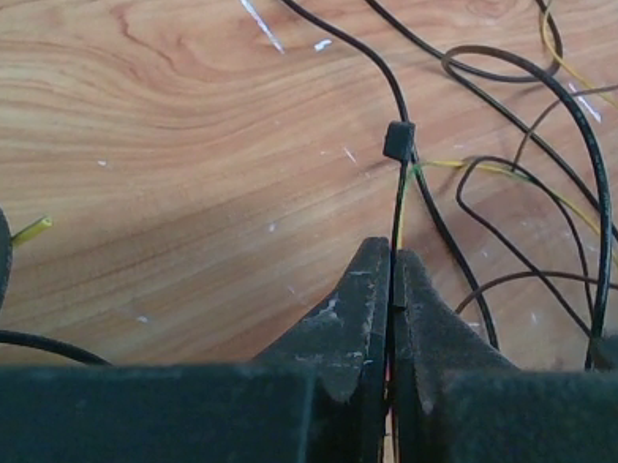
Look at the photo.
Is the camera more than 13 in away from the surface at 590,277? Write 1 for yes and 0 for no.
0
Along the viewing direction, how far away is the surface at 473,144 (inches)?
9.6 in
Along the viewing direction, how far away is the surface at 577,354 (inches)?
8.8 in
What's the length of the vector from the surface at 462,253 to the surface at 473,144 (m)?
0.053 m
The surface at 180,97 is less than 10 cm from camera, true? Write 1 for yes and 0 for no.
0
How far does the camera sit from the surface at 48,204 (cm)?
15.9 cm
